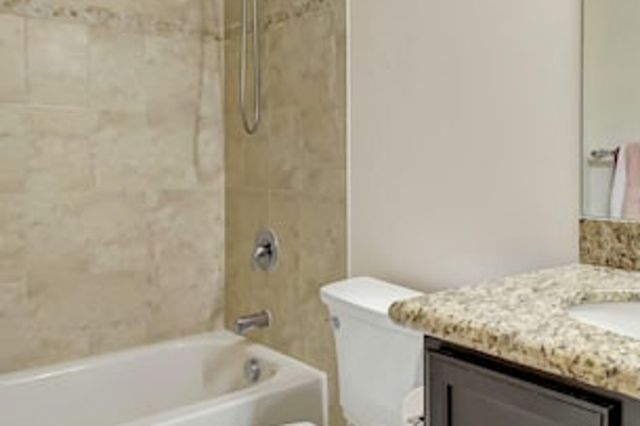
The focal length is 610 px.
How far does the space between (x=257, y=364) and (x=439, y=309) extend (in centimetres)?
139

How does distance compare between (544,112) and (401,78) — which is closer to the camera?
(544,112)

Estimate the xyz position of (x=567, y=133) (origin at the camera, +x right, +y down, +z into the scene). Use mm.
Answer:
(518, -167, 1214)

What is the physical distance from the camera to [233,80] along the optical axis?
240 cm

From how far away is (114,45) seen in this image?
2199 mm

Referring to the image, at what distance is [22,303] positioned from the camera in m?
2.13

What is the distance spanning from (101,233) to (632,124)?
70.2 inches

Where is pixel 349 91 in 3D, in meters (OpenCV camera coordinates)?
(0.09, -0.37, 1.81)

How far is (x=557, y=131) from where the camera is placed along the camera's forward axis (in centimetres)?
123

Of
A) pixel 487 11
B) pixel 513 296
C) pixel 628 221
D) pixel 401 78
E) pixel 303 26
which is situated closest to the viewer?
pixel 513 296

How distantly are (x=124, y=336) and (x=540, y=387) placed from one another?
1.87 meters

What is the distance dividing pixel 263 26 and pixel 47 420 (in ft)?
4.83

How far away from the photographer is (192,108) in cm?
241

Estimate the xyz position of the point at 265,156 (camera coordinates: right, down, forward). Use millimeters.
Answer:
(-186, -212, 2226)

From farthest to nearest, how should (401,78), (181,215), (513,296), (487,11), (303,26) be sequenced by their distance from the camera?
(181,215) → (303,26) → (401,78) → (487,11) → (513,296)

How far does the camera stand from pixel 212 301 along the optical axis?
252 cm

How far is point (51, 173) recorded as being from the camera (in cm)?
214

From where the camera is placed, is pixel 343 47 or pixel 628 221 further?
pixel 343 47

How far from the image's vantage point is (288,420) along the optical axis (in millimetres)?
1935

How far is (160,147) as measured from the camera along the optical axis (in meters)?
2.35

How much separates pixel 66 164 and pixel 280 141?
716 mm

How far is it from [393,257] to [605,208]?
67cm
